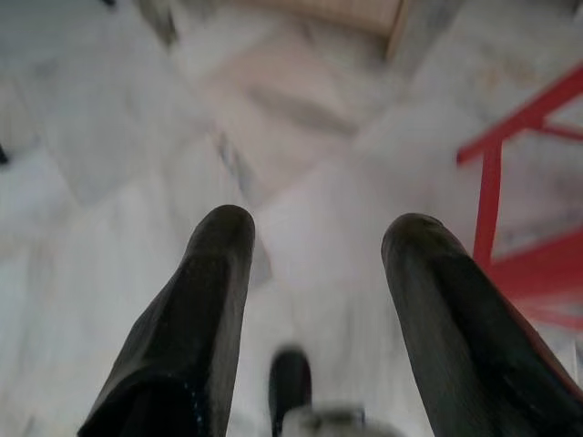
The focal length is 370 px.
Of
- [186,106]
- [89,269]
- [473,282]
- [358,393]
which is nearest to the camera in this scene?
[473,282]

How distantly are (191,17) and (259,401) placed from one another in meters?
0.848

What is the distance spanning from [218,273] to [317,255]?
632mm

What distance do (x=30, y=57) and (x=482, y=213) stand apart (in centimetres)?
102.7

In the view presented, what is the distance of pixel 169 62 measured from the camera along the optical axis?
84.9 cm

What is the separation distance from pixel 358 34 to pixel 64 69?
0.686 m

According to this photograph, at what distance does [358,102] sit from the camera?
0.828 metres

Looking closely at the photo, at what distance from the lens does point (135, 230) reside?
28.24 inches

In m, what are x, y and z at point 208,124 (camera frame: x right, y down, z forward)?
(-0.187, -0.203, 0.802)

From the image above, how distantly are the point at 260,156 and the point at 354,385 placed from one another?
1.546 ft

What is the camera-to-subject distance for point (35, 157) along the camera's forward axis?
2.632 ft

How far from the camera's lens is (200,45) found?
0.858 metres

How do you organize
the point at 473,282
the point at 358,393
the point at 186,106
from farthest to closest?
the point at 186,106 > the point at 358,393 > the point at 473,282

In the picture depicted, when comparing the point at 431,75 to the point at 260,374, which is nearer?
the point at 260,374

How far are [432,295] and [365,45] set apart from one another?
90.4 cm

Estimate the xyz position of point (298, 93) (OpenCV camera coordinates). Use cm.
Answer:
(0.8, -27.9, 82.7)

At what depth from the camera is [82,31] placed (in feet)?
2.874

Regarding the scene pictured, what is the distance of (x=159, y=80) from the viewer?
2.750ft

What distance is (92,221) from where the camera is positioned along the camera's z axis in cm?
73.2

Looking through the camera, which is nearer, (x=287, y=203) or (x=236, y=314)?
(x=236, y=314)

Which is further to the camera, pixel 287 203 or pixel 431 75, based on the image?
pixel 431 75

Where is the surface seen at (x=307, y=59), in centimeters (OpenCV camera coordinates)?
(2.9, -36.4, 85.1)

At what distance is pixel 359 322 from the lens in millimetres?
657
